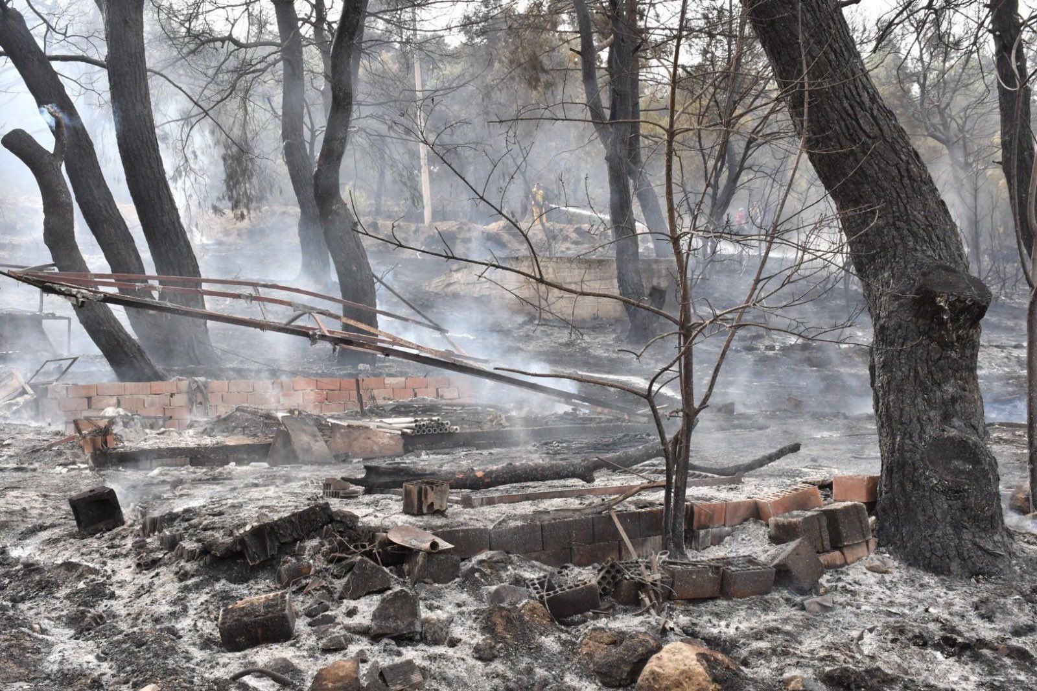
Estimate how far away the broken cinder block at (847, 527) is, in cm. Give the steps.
Edge pixels: (827, 527), (868, 518)
Physical size ≈ 21.7 cm
Size in pixels = sqrt((868 - 827)^2 + (527 - 518)^2) = 42 px
Focal length ≈ 790 px
Depth = focal length * physical size / size in pixels = 790 * 21.7 / 42 = 408.2 cm
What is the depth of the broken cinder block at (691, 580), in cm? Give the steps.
Edge pixels: (663, 570), (721, 570)
Physical size ≈ 26.9 cm
Size in pixels = 721 - 663 = 58 px
Depth = focal length * physical size / size in pixels = 790 * 26.9 / 58 = 366.4 cm
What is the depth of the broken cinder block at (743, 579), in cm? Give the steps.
Edge pixels: (721, 576), (774, 576)
Physical size ≈ 25.0 cm
Size in pixels = 774 - 721 = 53 px
Depth = focal length * physical size / size in pixels = 790 * 25.0 / 53 = 372.6 cm
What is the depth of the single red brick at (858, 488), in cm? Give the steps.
Edge pixels: (832, 488), (877, 489)
Physical size ≈ 25.3 cm
Size in pixels = sqrt((877 - 832)^2 + (489 - 488)^2) = 45 px
Depth = focal length * physical size / size in pixels = 790 * 25.3 / 45 = 444.2 cm
